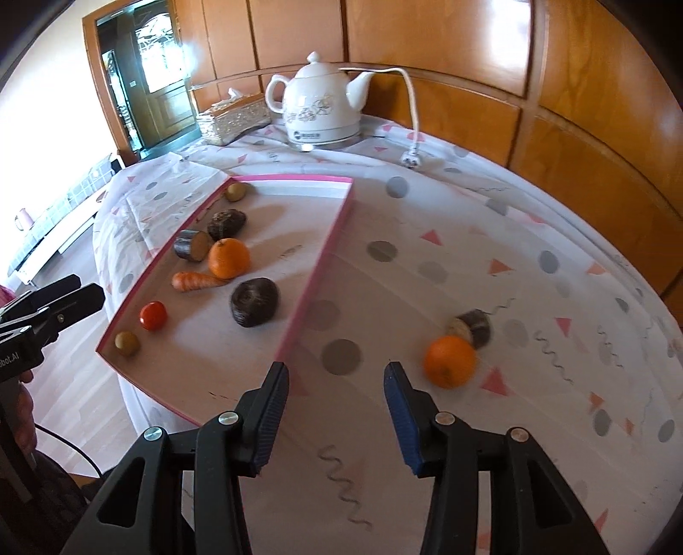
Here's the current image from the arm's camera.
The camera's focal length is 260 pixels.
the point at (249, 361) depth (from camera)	19.8 cm
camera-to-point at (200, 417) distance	17.0 cm
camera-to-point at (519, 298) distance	22.9 cm
